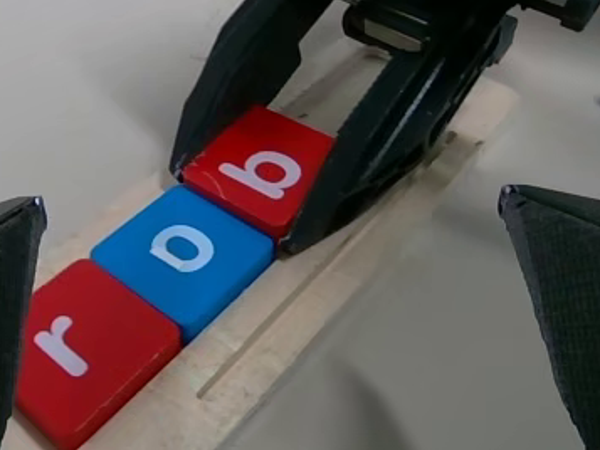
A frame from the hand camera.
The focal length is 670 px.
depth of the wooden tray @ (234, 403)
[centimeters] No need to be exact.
~13 centimeters
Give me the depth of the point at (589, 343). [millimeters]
~86 millimeters
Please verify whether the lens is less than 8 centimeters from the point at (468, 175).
No
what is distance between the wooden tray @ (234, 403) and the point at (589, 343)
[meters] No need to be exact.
~0.06 meters
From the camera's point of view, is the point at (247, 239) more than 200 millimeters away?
No
